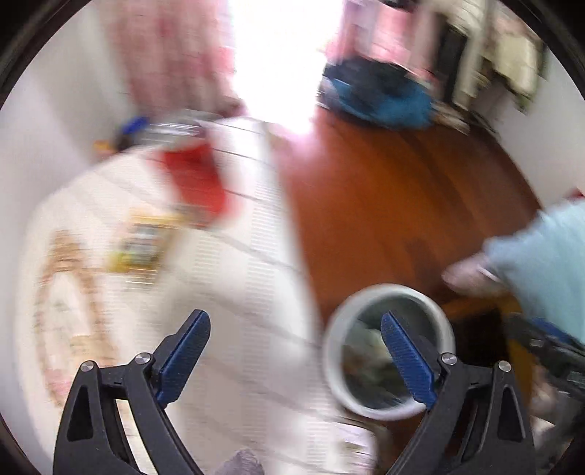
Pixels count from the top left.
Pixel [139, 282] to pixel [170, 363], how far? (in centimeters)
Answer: 19.9 centimeters
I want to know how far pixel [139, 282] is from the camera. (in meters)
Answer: 0.218 meters
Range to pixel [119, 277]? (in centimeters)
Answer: 21.8 centimeters
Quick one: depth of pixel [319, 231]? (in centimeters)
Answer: 74.5 centimeters
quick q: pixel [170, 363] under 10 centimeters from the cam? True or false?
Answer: true
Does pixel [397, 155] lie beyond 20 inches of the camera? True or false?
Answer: true
